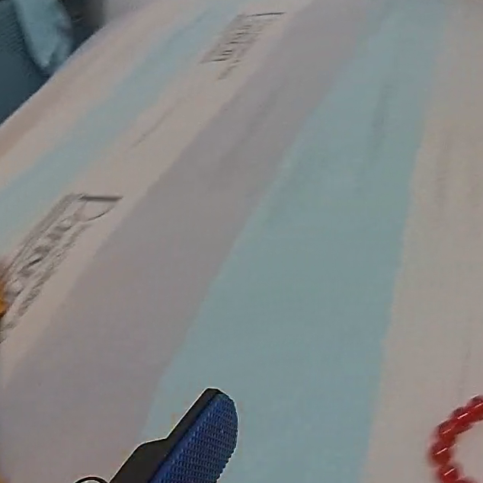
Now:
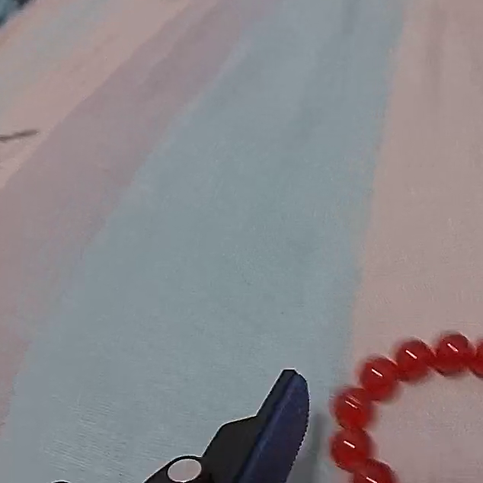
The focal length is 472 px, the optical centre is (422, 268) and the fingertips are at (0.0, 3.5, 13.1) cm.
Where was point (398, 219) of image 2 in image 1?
[411, 331]
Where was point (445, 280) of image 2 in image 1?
[437, 376]
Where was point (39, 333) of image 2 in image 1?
[166, 380]
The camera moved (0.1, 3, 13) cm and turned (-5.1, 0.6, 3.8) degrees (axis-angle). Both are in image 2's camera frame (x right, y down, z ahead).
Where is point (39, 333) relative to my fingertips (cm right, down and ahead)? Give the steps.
In image 1: (166, 380)
Lens distortion: too large to triangulate
Depth by eye ≈ 16.6 cm
Right of the camera ≈ -18.1 cm
Down from the camera ≈ 3.1 cm
From the fingertips = (right, down, depth) - fingertips = (-18.1, 3.1, 16.6) - (0.0, 3.5, 13.1) = (-18.1, -0.4, 3.5) cm
Would closing now pinch that exact spot? no
